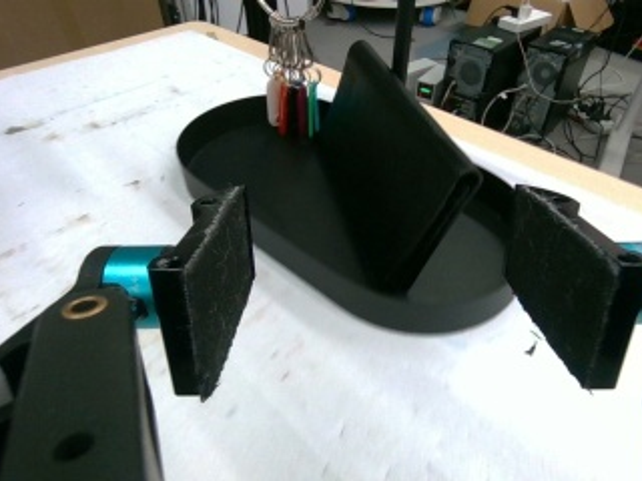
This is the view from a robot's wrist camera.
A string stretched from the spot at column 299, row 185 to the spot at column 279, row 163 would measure 1.5 inches.
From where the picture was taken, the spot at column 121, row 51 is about 23.4 inches away.
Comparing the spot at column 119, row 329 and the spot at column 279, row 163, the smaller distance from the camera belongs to the spot at column 119, row 329.
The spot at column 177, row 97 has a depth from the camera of 19.1 inches.
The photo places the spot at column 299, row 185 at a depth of 14.1 inches.
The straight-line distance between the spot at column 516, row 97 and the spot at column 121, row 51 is 55.3 inches.
